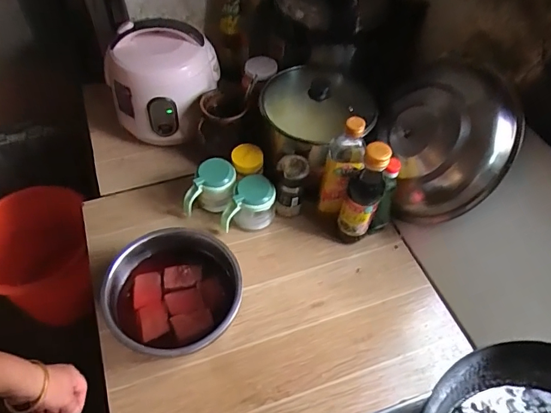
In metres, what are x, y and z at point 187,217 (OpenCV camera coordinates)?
(-0.176, 0.021, 0.859)

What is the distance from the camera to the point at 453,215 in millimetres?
783

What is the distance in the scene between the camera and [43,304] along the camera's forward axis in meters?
1.146

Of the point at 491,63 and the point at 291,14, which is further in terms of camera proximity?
the point at 291,14

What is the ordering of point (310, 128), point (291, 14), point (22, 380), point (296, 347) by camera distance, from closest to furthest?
point (22, 380) < point (296, 347) < point (291, 14) < point (310, 128)

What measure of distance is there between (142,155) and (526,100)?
73.7 cm

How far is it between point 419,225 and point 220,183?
1.253ft

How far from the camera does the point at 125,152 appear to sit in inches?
38.10

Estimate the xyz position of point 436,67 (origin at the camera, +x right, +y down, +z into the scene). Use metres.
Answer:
(0.299, -0.259, 0.835)

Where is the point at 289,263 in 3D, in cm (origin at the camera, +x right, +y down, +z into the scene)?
(2.5, 10.8, 82.6)

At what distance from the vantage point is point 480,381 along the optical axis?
534 mm

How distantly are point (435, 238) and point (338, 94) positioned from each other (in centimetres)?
34.0

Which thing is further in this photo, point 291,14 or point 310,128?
point 310,128

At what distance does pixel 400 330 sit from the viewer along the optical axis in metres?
0.765

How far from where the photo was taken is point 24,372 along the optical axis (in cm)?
50.9

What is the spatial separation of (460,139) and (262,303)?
442 millimetres

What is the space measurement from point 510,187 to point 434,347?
0.983 ft

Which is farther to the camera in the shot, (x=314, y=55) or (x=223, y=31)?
(x=223, y=31)

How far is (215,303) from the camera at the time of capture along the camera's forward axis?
747 mm

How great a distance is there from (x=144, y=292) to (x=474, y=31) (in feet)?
2.408

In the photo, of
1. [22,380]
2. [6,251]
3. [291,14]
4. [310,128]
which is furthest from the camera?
[6,251]

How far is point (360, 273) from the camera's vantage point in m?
0.828

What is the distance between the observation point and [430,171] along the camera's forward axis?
2.569 feet
